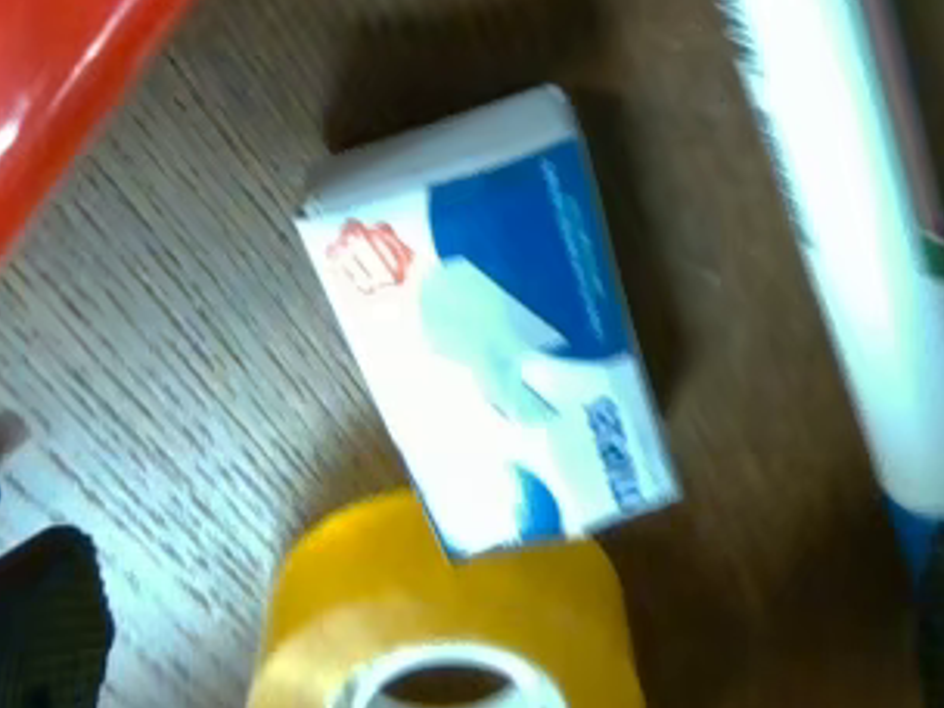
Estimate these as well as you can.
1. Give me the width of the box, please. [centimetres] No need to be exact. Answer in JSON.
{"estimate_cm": 3}
